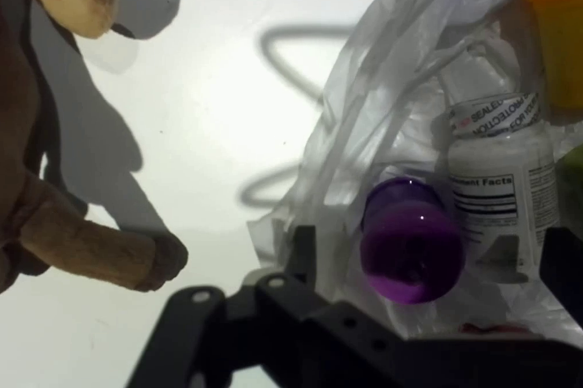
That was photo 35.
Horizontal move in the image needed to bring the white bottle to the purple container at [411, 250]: left.
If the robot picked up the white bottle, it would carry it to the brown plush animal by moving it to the left in the frame.
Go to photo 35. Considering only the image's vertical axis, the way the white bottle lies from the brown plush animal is up.
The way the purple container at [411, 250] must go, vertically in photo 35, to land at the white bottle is up.
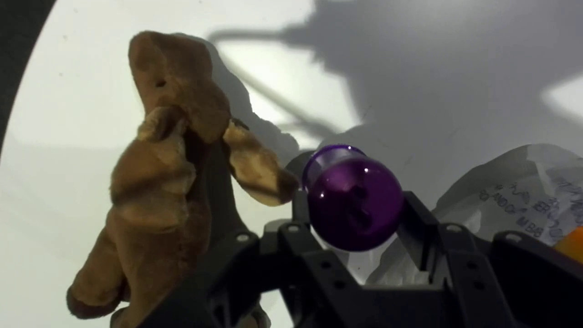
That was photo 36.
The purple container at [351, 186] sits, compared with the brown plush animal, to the right in the photo.
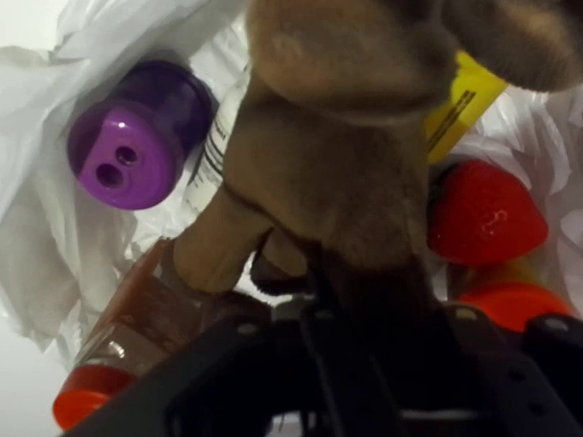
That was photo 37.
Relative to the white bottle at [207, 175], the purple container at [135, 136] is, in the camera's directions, 2.4 cm to the left, 1.2 cm up and 2.5 cm back.
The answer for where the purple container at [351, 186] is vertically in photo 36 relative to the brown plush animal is up.
